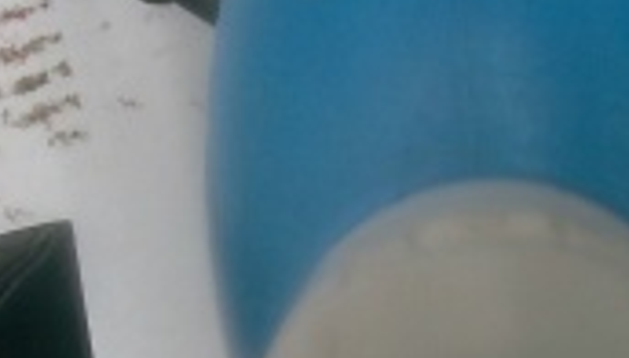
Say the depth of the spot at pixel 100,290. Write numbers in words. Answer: Thirty-one centimetres.
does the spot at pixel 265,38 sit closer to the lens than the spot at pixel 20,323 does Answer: Yes.
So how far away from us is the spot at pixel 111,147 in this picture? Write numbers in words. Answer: Twenty-nine centimetres.
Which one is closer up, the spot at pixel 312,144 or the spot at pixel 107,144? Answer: The spot at pixel 312,144.
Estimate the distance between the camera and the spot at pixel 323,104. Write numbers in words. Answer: Six centimetres.
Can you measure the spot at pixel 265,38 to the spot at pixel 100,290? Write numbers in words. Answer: Twenty-six centimetres.
